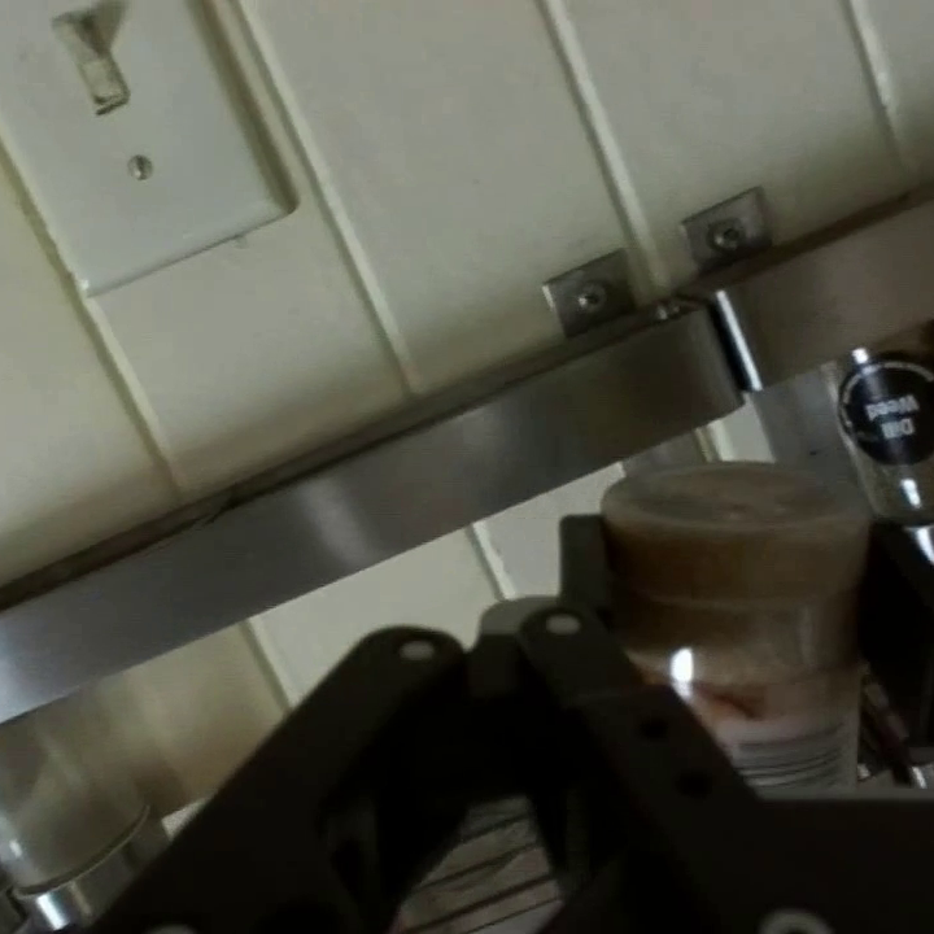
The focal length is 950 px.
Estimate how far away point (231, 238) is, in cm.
29.0
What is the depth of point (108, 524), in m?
0.307
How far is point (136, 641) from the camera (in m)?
0.236
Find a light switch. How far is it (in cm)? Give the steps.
Location: (94, 73)
Edge pixels: (9, 155), (215, 58)
Size in pixels = sqrt((215 - 9)**2 + (155 - 58)**2) = 228 px
True size ~ 6.8 cm
Distance from the camera = focal length * true size / size in pixels = 950 * 6.8 / 228 = 28.3 cm
